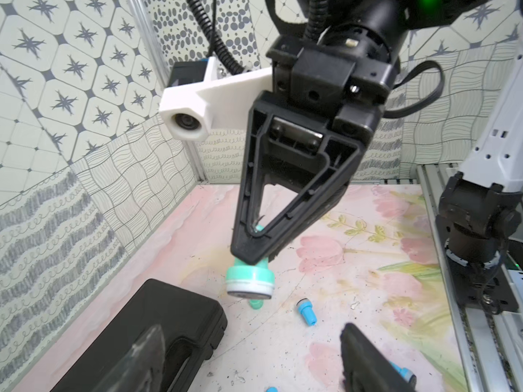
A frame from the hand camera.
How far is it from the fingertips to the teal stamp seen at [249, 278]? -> 1.2 inches
